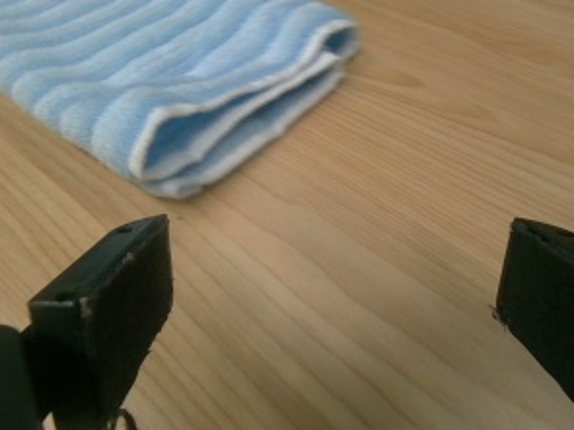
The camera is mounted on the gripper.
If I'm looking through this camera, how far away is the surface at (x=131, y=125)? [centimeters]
Approximately 14.5 centimeters.
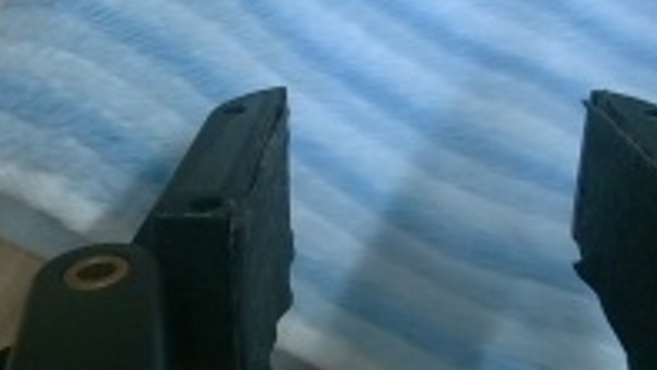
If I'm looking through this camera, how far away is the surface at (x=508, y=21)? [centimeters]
Approximately 16.4 centimeters.
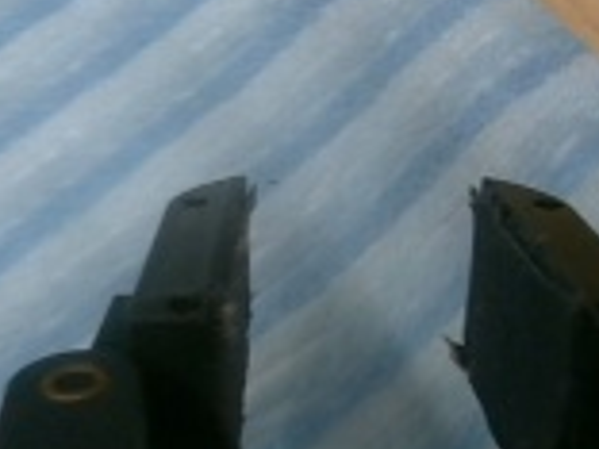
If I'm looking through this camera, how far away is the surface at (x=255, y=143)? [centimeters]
Approximately 16.6 centimeters.
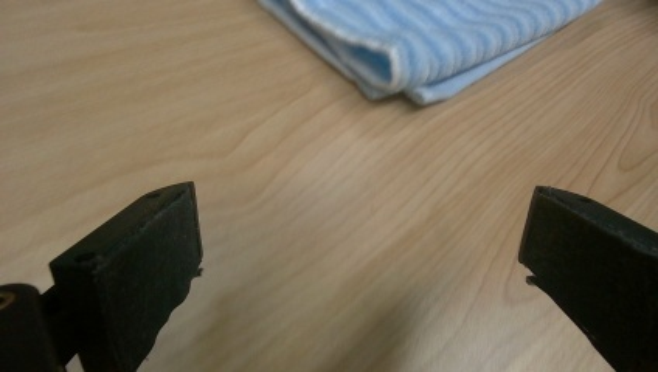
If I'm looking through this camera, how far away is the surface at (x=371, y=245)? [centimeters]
Approximately 13.4 centimeters.
